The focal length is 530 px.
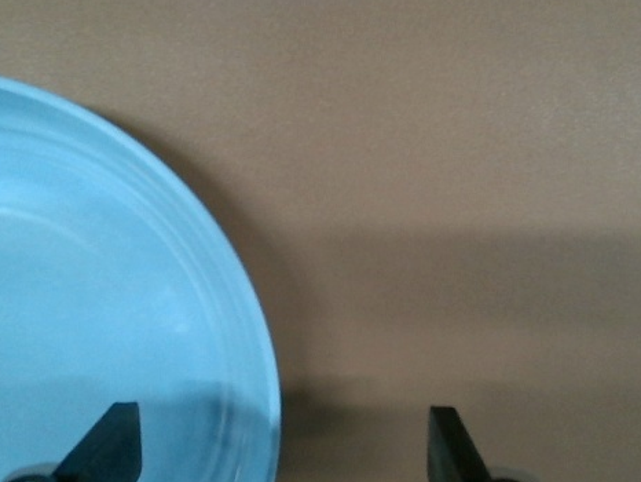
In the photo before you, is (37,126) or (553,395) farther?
(553,395)

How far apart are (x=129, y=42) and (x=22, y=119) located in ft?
0.132

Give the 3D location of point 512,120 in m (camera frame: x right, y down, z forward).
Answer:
(0.062, -0.039, 0.170)

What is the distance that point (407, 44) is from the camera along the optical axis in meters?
0.167

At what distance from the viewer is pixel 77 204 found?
0.165m

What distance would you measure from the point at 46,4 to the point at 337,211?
0.371ft

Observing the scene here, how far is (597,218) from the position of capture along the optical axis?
17.3cm

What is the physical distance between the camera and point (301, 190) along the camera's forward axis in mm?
172

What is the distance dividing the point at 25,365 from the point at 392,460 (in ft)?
0.411

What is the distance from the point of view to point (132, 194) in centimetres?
16.2

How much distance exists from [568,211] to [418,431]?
0.291 ft

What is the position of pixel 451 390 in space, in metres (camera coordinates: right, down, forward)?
(0.044, 0.050, 0.180)

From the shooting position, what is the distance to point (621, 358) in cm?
17.9

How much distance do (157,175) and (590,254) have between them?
5.50 inches

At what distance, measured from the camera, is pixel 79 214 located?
166mm

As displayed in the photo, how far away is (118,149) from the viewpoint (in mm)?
154

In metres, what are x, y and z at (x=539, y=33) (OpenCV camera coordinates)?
(0.070, -0.066, 0.167)

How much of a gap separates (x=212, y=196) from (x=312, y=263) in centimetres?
3.9

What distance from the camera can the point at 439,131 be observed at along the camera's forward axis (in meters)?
0.170
